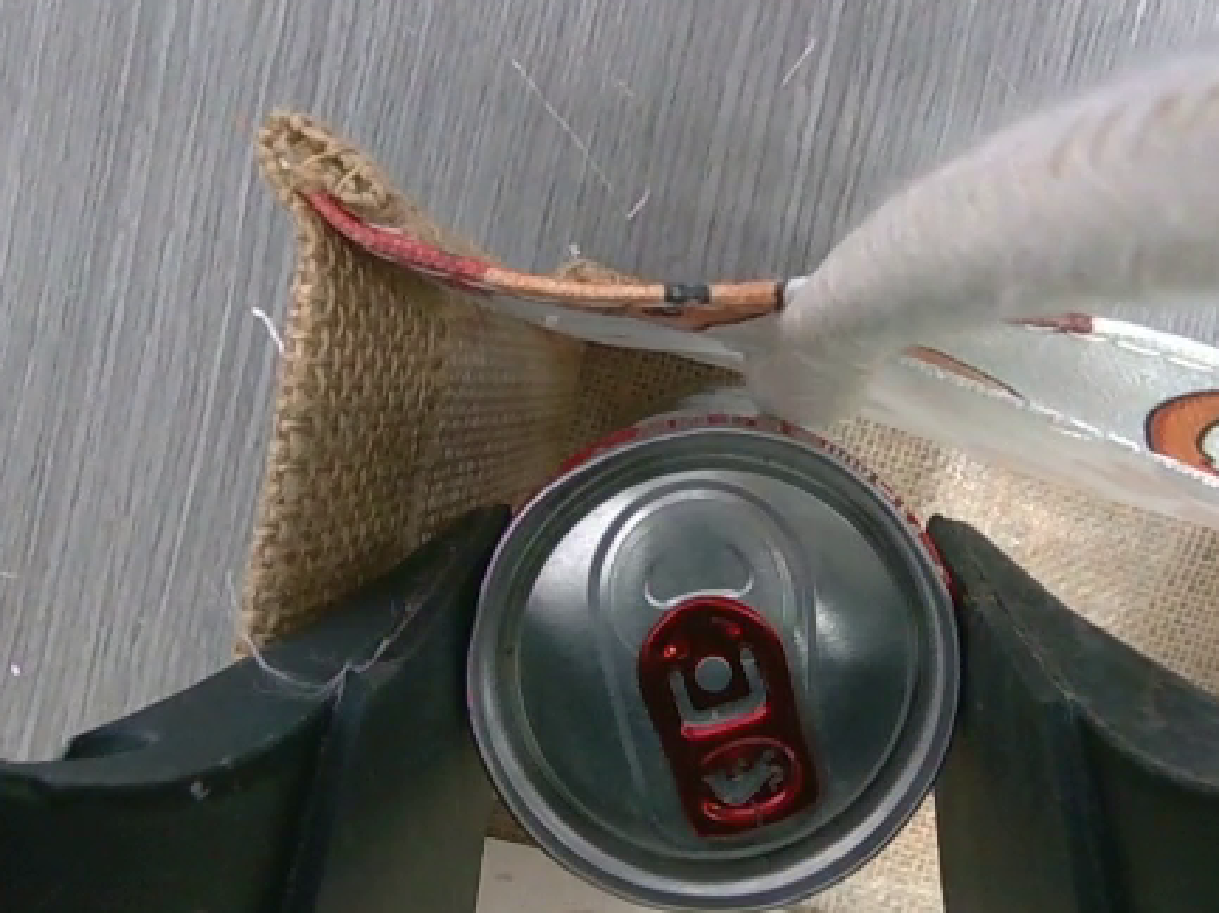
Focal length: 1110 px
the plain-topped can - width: 4.9 cm
